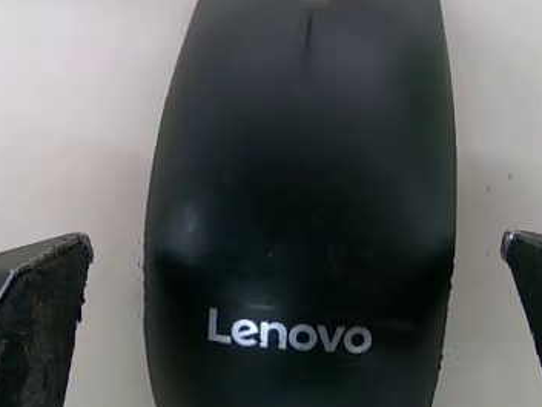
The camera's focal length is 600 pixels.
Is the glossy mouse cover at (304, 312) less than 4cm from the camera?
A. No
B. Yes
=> A
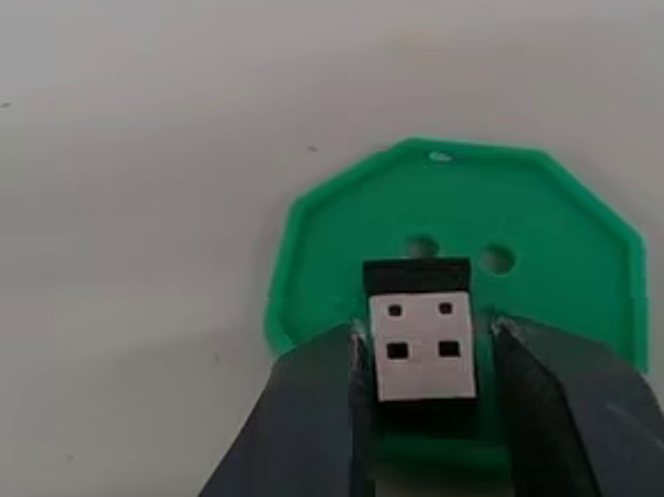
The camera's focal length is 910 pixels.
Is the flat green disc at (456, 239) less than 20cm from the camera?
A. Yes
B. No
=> A
